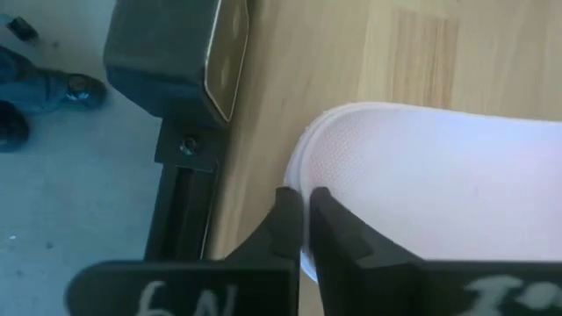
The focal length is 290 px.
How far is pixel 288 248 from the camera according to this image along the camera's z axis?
63 mm

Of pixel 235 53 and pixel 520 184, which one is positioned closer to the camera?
pixel 235 53

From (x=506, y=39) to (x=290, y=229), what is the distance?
141mm

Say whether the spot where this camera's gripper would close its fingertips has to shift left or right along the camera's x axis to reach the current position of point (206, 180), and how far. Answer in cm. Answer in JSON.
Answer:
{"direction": "left", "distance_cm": 3.6}

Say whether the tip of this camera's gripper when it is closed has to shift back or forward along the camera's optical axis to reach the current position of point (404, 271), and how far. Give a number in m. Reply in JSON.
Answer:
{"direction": "back", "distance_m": 0.068}

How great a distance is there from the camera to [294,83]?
11.9 centimetres

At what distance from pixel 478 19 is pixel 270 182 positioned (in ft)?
0.401

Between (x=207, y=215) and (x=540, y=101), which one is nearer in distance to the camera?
(x=207, y=215)

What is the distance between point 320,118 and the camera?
0.117m

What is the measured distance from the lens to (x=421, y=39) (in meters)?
0.127

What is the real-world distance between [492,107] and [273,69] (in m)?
0.102

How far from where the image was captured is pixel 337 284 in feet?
0.230

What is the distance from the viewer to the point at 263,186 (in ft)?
0.376

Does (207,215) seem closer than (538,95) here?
Yes

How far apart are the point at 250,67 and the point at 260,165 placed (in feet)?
0.133

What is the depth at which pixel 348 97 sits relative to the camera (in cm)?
12.1

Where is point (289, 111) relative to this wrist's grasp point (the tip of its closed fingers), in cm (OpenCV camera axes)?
(-0.6, -3.8, 0.9)

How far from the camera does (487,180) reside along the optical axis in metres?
0.124

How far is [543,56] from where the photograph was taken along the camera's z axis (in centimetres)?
13.4

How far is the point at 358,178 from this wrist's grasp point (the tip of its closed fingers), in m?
0.026

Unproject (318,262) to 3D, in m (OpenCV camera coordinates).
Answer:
(0.013, 0.033, 0.089)

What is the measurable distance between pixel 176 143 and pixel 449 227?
0.116m

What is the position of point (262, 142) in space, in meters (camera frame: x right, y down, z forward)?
(-0.006, -0.006, 0.116)

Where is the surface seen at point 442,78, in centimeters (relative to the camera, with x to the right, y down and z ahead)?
(7.4, -3.6, 12.7)

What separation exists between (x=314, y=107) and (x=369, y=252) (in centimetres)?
7.1
